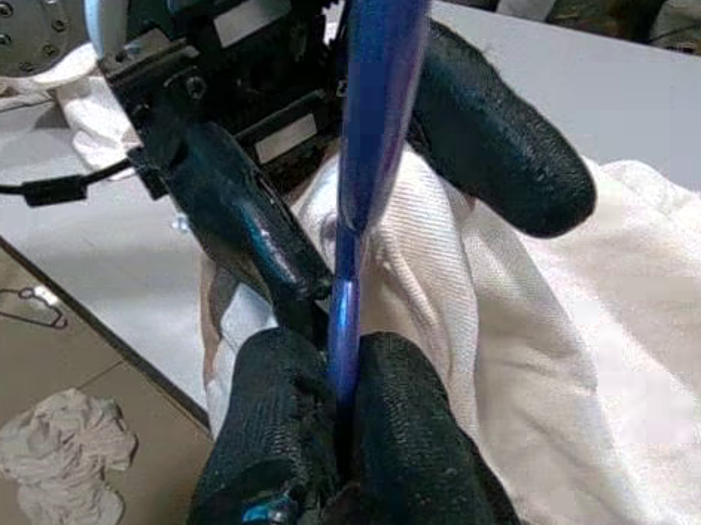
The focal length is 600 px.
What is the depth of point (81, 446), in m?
1.13
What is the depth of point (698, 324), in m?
0.22
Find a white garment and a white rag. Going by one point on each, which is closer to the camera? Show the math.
White garment: at (664, 350), depth ≈ 23.1 cm
White rag: at (55, 449), depth ≈ 112.7 cm
Comparison: 23.1 < 112.7
Answer: white garment
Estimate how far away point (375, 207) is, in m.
0.07
